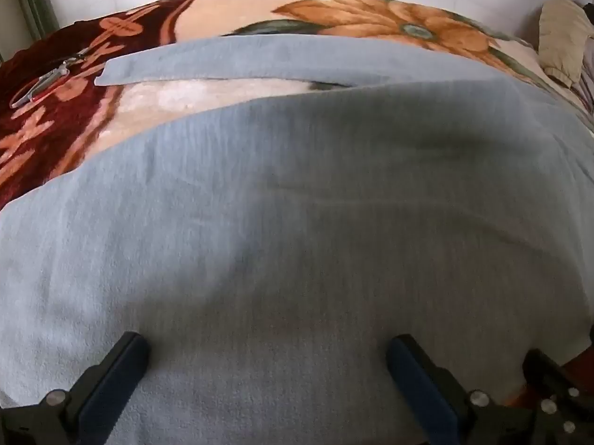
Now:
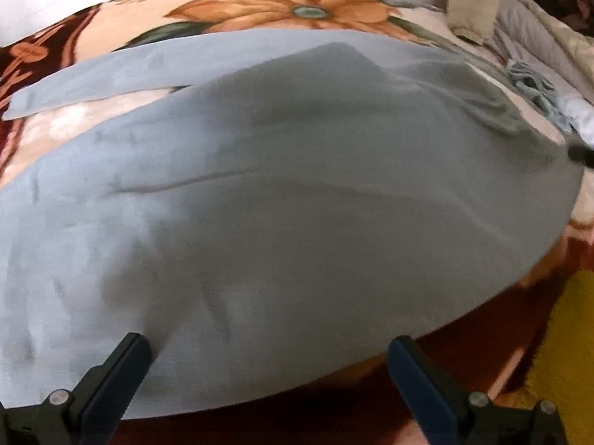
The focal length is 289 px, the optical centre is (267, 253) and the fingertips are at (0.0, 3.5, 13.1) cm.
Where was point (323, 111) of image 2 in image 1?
[464, 143]
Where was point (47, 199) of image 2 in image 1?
[166, 176]
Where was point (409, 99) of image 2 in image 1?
[543, 145]
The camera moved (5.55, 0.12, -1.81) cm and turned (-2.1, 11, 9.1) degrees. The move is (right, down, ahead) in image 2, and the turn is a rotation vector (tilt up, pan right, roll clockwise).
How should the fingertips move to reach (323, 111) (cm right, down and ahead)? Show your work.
In image 1: (464, 143)
Lens distortion: too large to triangulate
Depth by eye ~ 17.0 cm
Right of the camera ~ 3.7 cm
Down from the camera ~ -9.3 cm
From the fingertips = (right, down, depth) - fingertips = (3.7, -9.3, 17.0) - (0.0, 3.5, 13.1) = (3.7, -12.8, 3.9) cm
Would the fingertips close on that exact spot? no
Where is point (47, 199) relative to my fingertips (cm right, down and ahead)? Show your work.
In image 1: (166, 176)
Lens distortion: too large to triangulate
Depth by eye ~ 14.3 cm
Right of the camera ~ -14.1 cm
Down from the camera ~ -3.5 cm
From the fingertips = (right, down, depth) - fingertips = (-14.1, -3.5, 14.3) - (0.0, 3.5, 13.1) = (-14.1, -7.0, 1.2) cm
Would the fingertips close on that exact spot? no
